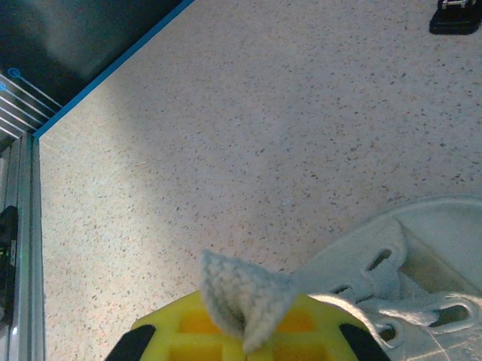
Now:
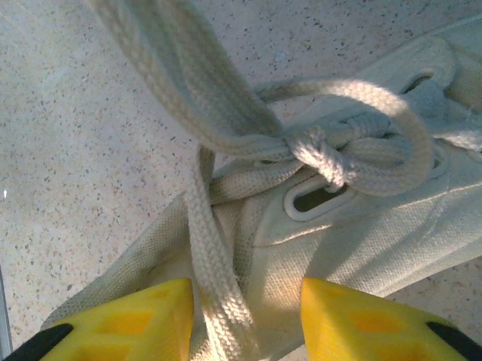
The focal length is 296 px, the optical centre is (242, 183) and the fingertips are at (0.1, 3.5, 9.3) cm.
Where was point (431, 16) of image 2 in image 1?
[401, 176]
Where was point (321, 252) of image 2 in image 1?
out of view
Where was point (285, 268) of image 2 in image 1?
out of view
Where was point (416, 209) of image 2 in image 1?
out of view
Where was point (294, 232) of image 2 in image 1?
out of view
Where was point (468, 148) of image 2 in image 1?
[417, 324]
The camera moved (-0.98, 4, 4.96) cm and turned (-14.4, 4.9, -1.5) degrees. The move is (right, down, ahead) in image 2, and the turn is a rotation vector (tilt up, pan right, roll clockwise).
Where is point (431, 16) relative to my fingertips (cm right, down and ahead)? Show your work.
Match in image 1: (401, 176)
Lens distortion: small
With the camera's turn undone = (401, 176) rotated by (14.4, -4.9, 1.5) degrees = (376, 105)
Parallax in y = 105 - 16 = 89 px
Pixels from centre = 105 - 183 = -78 px
Depth = (focal length * move down - pixels from centre * move ahead) / parallax = (296 * 4 - (-78) * 4.96) / 89 = (1184 - (-386.88)) / 89 = 1570.88 / 89 = 17.7 cm
Right of the camera ≈ 11.5 cm
Down from the camera ≈ -10.2 cm
Offset = (right, down, depth) - fingertips = (11.5, -10.2, 17.7) - (0.1, 3.5, 9.3) = (11.4, -13.7, 8.4) cm
Between the fingers? no
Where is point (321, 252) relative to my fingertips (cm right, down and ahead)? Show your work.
Match in image 1: out of view, so can't triangulate
Estimated depth ≈ 9.5 cm
Right of the camera = (x - centre x) * depth / focal length = (321 - 242) * 9.5 / 296 = 2.5 cm
Down from the camera = (y - centre y) * depth / focal length = (252 - 183) * 9.5 / 296 = 2.2 cm
Offset = (right, down, depth) - fingertips = (2.5, 2.2, 9.5) - (0.1, 3.5, 9.3) = (2.4, -1.3, 0.2) cm
Between the fingers? maybe
